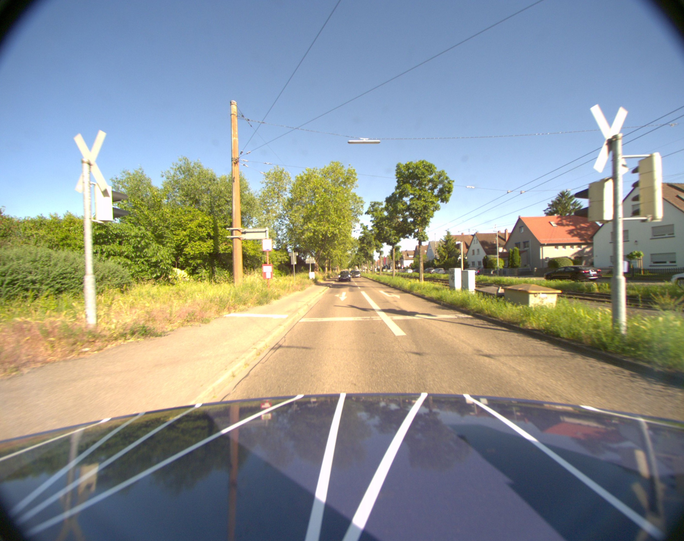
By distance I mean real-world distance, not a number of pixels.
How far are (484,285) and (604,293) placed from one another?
8.76m

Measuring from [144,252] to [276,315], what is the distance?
10640 millimetres

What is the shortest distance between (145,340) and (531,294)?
9817 millimetres

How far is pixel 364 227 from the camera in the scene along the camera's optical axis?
36.6 meters

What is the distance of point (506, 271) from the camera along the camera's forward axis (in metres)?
38.2

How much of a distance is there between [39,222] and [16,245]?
1319mm

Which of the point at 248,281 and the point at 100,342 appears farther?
the point at 248,281

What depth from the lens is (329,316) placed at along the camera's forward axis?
910cm

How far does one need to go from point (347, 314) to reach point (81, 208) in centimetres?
755

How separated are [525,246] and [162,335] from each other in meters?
50.1

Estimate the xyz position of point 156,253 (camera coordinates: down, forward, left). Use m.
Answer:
(-1.13, 13.90, 10.82)

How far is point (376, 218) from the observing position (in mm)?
37499

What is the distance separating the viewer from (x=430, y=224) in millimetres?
15549

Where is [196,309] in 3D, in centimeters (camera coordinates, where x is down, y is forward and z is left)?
(109, 720, 439)

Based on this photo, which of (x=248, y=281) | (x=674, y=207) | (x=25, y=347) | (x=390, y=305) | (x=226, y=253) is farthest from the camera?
(x=674, y=207)

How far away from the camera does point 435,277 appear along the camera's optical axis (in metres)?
35.5

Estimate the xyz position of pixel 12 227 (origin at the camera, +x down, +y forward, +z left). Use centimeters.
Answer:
(-220, 1160, 1595)

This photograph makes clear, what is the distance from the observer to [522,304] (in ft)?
23.7

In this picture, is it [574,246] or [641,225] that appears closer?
[641,225]

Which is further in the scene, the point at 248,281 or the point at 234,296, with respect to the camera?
the point at 248,281

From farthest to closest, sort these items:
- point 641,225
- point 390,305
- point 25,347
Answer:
point 390,305 > point 641,225 > point 25,347

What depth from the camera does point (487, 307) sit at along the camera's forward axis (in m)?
7.95

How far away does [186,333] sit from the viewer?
6126 millimetres
